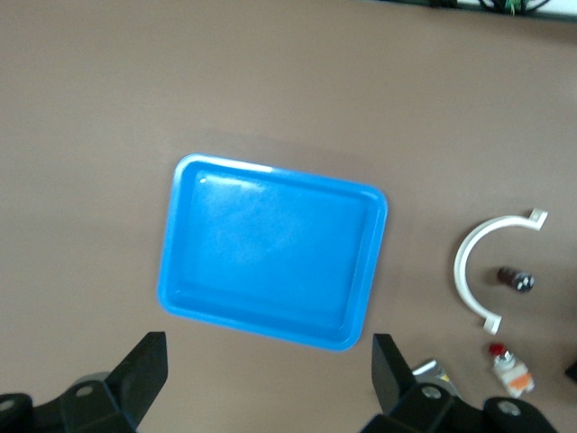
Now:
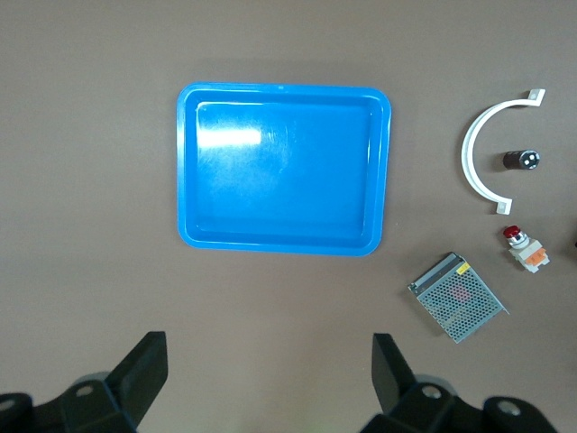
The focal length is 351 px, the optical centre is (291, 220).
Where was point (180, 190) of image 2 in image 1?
[165, 255]
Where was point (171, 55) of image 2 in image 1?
[179, 121]
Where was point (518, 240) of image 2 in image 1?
[504, 360]
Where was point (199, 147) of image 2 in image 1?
[191, 214]
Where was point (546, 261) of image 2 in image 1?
[530, 387]
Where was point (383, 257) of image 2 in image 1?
[361, 353]
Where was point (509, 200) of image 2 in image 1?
[498, 318]
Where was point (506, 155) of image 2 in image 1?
[500, 271]
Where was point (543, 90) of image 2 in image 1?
[545, 213]
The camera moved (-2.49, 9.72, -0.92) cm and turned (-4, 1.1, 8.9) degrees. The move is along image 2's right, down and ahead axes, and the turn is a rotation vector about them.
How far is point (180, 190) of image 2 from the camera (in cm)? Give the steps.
Same point in image 1: (165, 255)
Lens distortion: small
Corrected for the turn = (165, 255) rotated by (4, -1.1, -8.9) degrees = (163, 250)
Disparity in y = 250 − 190 = 60 px
Pixels from centre = 250 − 220 = 30 px
Depth = (focal length × move down − pixels from centre × move ahead) ÷ disparity = (351 × 9.72 − 30 × (-0.92)) ÷ 60 = (3411.72 − (-27.6)) ÷ 60 = 3439.32 ÷ 60 = 57.3 cm
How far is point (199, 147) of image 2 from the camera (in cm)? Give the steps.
Same point in image 1: (191, 214)
Lens distortion: small
Corrected for the turn = (191, 214) rotated by (4, -1.1, -8.9) degrees = (182, 206)
Disparity in y = 206 − 147 = 59 px
Pixels from centre = 206 − 220 = -14 px
Depth = (focal length × move down − pixels from centre × move ahead) ÷ disparity = (351 × 9.72 − (-14) × (-0.92)) ÷ 59 = (3411.72 − 12.88) ÷ 59 = 3398.84 ÷ 59 = 57.6 cm
